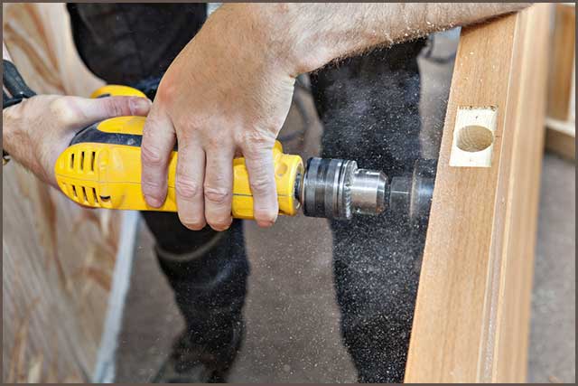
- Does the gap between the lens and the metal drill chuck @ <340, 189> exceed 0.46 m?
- yes
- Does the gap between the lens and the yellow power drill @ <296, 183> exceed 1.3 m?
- no
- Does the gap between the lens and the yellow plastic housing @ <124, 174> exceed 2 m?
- no
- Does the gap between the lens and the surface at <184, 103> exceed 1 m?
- no
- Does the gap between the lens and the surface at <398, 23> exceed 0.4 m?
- yes
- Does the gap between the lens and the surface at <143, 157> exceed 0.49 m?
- yes
